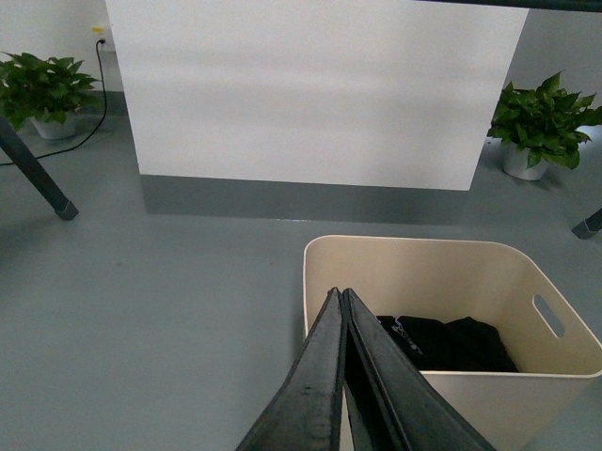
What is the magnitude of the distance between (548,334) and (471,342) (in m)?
0.12

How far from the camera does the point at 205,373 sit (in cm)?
63.5

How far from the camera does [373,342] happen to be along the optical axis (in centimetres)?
7.6

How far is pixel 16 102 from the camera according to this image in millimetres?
1339

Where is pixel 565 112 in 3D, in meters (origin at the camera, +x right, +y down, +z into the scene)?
(0.900, -0.404, 1.261)

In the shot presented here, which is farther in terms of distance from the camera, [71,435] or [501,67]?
[501,67]

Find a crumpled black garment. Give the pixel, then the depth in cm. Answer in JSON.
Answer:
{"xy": [447, 341], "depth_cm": 64.7}

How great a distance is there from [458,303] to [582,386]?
0.838ft

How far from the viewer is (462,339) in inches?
24.97

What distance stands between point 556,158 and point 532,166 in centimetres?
7.5

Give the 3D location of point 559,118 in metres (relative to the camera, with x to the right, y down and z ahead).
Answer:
(0.862, -0.375, 1.239)

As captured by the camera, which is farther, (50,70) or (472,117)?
(50,70)

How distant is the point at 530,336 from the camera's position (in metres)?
0.57

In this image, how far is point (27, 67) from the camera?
1346 millimetres

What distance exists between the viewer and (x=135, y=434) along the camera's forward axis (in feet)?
1.78

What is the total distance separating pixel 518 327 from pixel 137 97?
0.91 m

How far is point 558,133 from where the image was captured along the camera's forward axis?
1.24 m

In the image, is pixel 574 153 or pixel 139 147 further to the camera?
pixel 574 153
